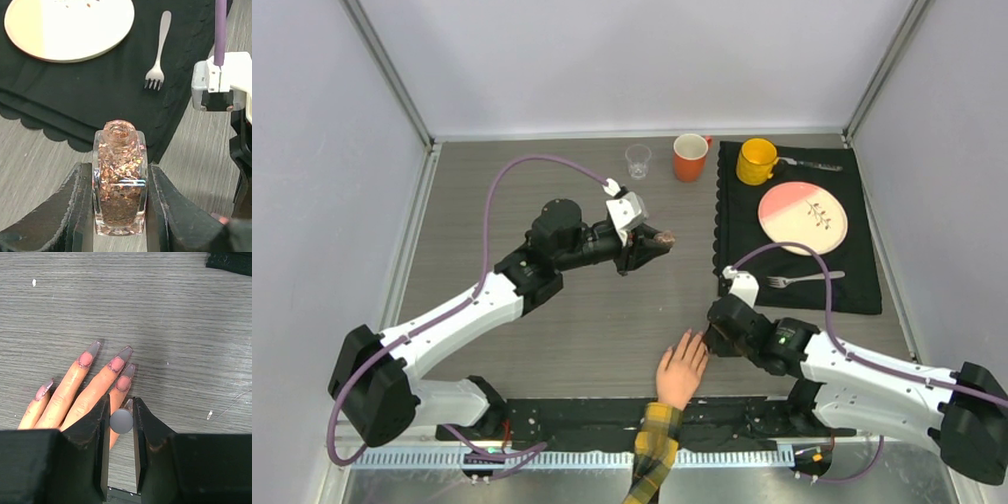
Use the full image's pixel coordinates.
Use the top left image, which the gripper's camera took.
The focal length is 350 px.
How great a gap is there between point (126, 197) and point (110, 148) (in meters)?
0.018

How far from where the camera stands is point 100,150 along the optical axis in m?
0.123

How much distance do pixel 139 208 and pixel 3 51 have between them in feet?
1.544

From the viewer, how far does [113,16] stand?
1.849ft

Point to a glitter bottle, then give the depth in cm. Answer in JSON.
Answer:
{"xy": [119, 181], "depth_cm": 11.7}

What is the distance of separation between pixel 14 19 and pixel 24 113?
182 mm

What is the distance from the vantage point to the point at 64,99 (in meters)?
0.476

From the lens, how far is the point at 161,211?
92 mm

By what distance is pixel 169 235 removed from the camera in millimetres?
76

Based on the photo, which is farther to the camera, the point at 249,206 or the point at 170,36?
the point at 170,36

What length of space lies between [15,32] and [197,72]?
37.2 centimetres

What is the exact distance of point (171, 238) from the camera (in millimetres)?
73

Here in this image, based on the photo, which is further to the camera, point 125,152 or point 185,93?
point 185,93

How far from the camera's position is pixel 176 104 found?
476 mm

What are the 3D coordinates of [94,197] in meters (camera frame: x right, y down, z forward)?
(-0.011, 0.025, 0.122)

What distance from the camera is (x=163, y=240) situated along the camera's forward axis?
81mm

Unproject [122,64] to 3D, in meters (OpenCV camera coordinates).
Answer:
(-0.005, -0.091, 0.514)

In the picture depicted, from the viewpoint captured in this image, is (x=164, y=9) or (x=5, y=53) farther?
(x=164, y=9)
